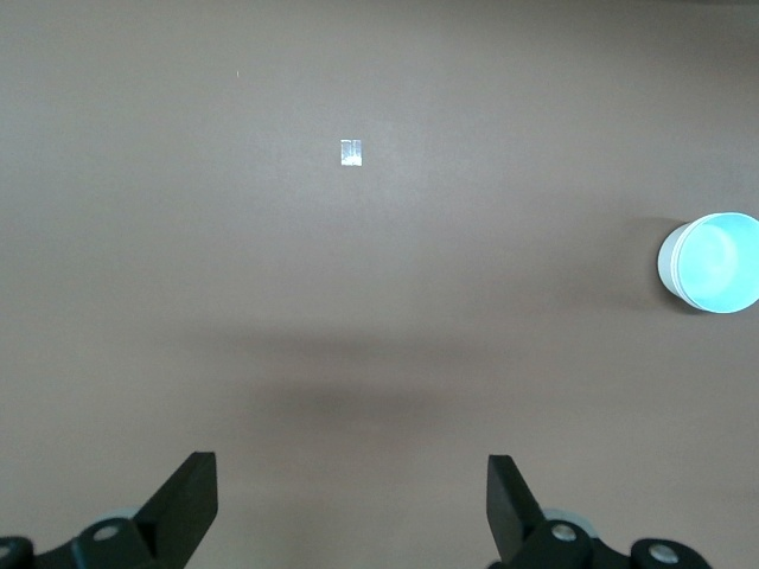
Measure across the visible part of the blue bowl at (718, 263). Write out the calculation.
Physical size ≈ 11.5 cm
Edges: (708, 216), (708, 311)
Size in the image = 311 - 216 = 95 px
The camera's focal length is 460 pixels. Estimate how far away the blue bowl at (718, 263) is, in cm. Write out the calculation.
Depth = focal length * physical size / size in the image = 460 * 11.5 / 95 = 55.7 cm
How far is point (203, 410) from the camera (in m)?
0.584
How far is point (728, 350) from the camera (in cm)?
60.8
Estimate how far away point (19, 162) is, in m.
0.537
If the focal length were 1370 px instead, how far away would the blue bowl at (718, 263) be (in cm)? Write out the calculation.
Depth = focal length * physical size / size in the image = 1370 * 11.5 / 95 = 165.8 cm
